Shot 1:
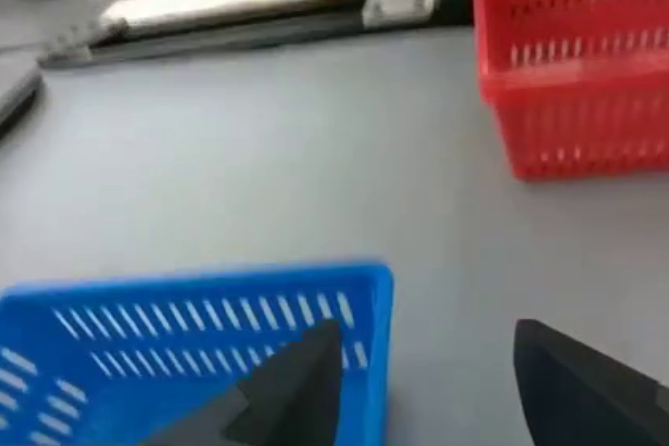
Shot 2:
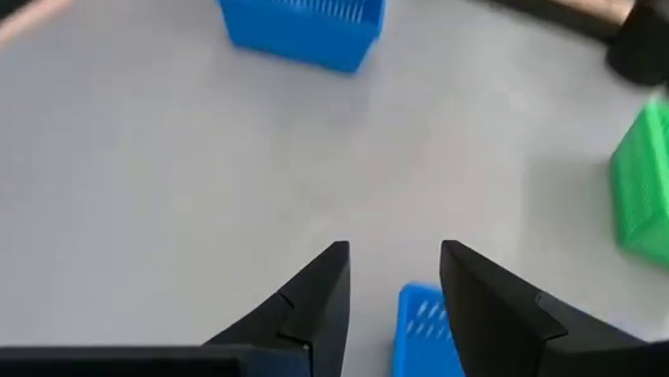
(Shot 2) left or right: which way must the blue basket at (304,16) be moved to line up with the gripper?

right

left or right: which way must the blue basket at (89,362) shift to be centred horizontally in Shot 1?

right

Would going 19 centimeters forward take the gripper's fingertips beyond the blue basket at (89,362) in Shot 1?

yep

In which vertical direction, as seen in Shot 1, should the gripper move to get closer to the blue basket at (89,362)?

down

